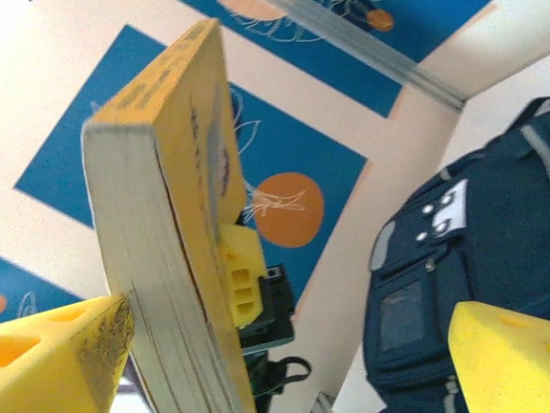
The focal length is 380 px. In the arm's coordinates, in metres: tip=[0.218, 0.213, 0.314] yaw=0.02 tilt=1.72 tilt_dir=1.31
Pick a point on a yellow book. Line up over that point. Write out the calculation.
Yellow book: at (164, 173)
Going straight down, the gripper lands at: (290, 317)
Error right in the picture ≈ 0.020 m (measured parallel to the ground, though from here the point appears left of the landing spot)
Error up in the picture ≈ -0.007 m (measured parallel to the ground, though from here the point appears above the landing spot)
Picture right, in the arm's axes = (cos(yaw), sin(yaw)) = (cos(0.02), sin(0.02)) = (1.000, 0.020)
Picture up, in the arm's axes = (-sin(yaw), cos(yaw)) = (-0.020, 1.000)
Move = error right × picture right + error up × picture up = 0.020 × (1.000, 0.020) + (-0.007) × (-0.020, 1.000) = (0.020, -0.007) m
Target = tip + move = (0.218, 0.213) + (0.020, -0.007) = (0.238, 0.206) m
Length of the move = √(0.020² + (-0.007)²) = 0.021 m
Lined up already (within 0.02 m)? 0.021 ≥ 0.02, so no
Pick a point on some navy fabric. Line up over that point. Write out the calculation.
Navy fabric: at (475, 235)
Going straight down, the gripper lands at: (290, 317)
Error right in the picture ≈ 0.041 m
Error up in the picture ≈ 0.322 m
Picture right, in the arm's axes = (cos(yaw), sin(yaw)) = (cos(0.02), sin(0.02)) = (1.000, 0.020)
Picture up, in the arm's axes = (-sin(yaw), cos(yaw)) = (-0.020, 1.000)
Move = error right × picture right + error up × picture up = 0.041 × (1.000, 0.020) + 0.322 × (-0.020, 1.000) = (0.035, 0.323) m
Target = tip + move = (0.218, 0.213) + (0.035, 0.323) = (0.253, 0.536) m
Length of the move = √(0.035² + 0.323²) = 0.325 m
Lined up already (within 0.02 m)? 0.325 ≥ 0.02, so no
